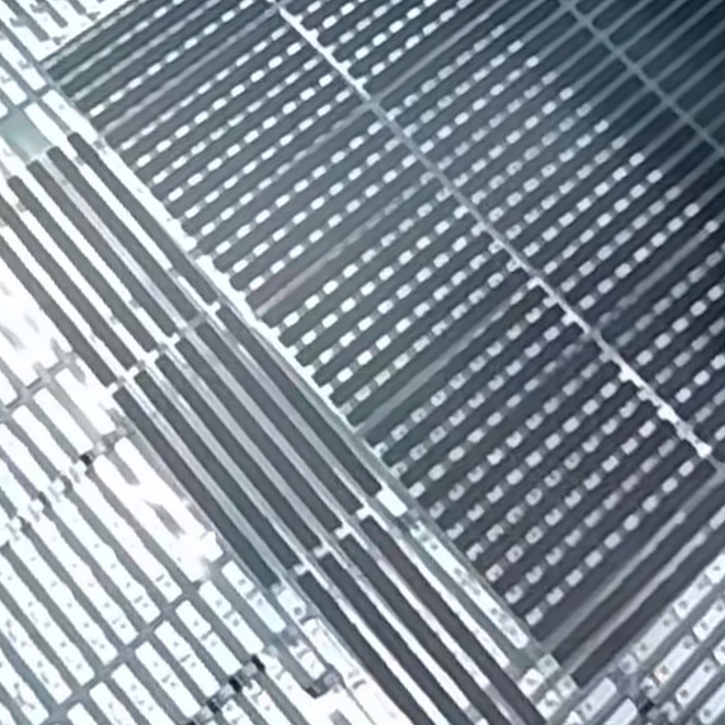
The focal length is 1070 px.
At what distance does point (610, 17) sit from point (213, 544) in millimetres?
178

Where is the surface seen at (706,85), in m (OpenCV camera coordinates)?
(0.094, -0.077, 0.290)

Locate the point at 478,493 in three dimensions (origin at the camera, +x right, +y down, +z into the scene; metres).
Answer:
(0.027, 0.030, 0.261)

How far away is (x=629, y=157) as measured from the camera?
11.13 inches

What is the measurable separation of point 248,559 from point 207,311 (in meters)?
0.061

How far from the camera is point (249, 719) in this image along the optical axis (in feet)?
0.818

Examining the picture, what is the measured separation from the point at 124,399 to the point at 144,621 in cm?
5.2

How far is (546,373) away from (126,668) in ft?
0.397

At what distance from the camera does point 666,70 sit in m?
0.290

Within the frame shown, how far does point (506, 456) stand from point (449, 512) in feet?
0.064

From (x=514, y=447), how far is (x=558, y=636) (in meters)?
0.044

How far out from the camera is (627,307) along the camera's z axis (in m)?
0.273

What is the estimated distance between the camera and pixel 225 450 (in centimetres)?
26.2

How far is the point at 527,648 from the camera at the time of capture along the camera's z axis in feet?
0.832

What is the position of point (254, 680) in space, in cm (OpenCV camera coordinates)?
(-2.5, 7.1, 25.0)

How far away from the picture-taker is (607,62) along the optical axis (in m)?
0.289

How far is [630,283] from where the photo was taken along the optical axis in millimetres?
274

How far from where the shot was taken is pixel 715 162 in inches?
11.17
